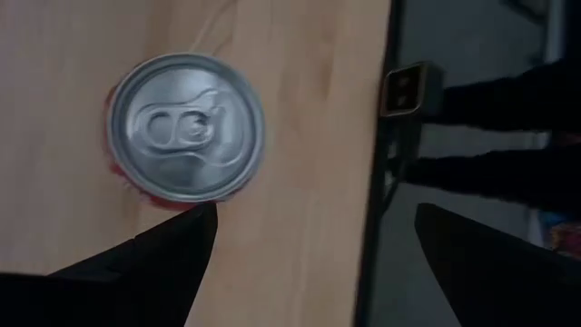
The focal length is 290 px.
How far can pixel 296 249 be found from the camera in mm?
257

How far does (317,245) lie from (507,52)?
181.2 centimetres

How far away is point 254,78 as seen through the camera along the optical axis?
0.242 m

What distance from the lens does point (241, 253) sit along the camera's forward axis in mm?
238

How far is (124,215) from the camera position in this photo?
0.672 feet

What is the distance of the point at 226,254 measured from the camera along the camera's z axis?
0.233 meters

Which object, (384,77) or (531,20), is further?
(531,20)

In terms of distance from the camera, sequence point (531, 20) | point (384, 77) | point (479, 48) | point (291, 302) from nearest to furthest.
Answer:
point (291, 302)
point (384, 77)
point (479, 48)
point (531, 20)

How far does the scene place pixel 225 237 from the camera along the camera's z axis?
9.16 inches

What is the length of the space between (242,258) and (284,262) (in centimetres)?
3.7

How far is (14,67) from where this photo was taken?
0.595 ft

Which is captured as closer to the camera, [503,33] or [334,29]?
[334,29]

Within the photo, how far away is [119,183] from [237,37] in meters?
0.143

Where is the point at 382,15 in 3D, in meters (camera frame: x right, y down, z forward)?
(0.091, -0.151, 0.294)

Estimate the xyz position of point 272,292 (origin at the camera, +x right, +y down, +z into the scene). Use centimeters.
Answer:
(-1.7, 10.6, 24.8)

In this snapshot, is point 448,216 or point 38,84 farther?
point 38,84

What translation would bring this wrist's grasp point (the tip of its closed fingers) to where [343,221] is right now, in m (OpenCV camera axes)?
(0.038, 0.032, 0.166)

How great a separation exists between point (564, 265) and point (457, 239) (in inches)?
0.96

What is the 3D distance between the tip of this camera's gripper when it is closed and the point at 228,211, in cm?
13.9

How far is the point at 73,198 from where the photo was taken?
0.193 m

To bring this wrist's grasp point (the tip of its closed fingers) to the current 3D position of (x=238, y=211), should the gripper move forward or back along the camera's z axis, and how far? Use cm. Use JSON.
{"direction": "forward", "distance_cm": 12.7}

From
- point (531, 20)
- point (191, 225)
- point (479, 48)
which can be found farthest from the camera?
point (531, 20)

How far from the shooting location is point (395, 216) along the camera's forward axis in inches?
12.18

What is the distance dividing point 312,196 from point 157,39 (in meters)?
0.175

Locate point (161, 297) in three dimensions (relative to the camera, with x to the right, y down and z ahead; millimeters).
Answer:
(-31, 31, 69)

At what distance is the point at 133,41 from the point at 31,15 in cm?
5.8

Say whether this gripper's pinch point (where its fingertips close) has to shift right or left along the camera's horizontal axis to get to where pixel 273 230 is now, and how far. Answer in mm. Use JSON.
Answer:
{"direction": "left", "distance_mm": 26}
